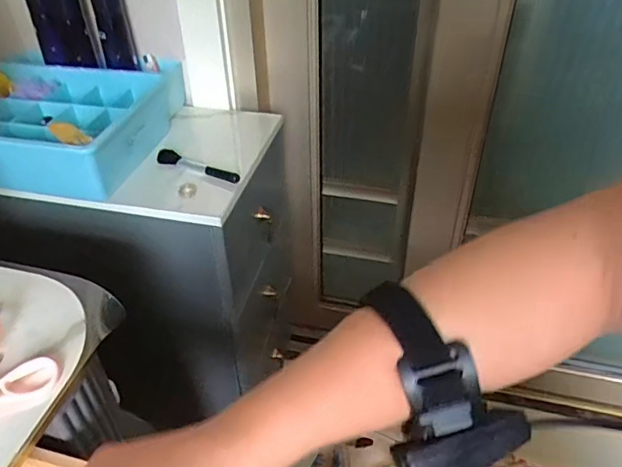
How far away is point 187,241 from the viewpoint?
0.632 meters

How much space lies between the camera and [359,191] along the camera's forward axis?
0.972 m

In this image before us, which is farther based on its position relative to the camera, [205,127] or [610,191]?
[205,127]

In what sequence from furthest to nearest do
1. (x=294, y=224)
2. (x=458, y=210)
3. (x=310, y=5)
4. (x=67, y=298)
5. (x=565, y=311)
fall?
(x=458, y=210) > (x=294, y=224) > (x=310, y=5) > (x=67, y=298) > (x=565, y=311)

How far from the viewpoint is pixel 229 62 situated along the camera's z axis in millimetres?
809

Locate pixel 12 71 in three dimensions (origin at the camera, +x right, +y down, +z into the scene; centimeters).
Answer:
(-46.0, -24.8, 78.9)

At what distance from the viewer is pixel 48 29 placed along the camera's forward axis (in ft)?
2.553

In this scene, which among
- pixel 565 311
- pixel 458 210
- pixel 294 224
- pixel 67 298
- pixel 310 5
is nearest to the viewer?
pixel 565 311

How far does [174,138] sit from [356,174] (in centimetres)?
53.7

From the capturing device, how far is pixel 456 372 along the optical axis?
25.2 cm

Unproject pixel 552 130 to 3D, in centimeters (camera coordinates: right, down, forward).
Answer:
(56.3, -24.1, 125.5)

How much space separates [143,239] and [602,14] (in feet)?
2.733

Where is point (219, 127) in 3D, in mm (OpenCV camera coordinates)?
(-145, -167, 822)

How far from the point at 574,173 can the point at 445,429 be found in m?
1.368

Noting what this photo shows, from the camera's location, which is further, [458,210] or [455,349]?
[458,210]

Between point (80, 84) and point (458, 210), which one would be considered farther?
point (458, 210)

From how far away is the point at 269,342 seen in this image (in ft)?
3.927

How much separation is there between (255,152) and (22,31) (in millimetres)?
435

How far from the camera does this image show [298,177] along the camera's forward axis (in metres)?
1.009

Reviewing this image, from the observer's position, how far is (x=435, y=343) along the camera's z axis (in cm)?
25.6

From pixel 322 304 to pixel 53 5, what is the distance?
29.98 inches

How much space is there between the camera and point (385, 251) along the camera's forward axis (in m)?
1.056

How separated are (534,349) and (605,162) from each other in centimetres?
139.5
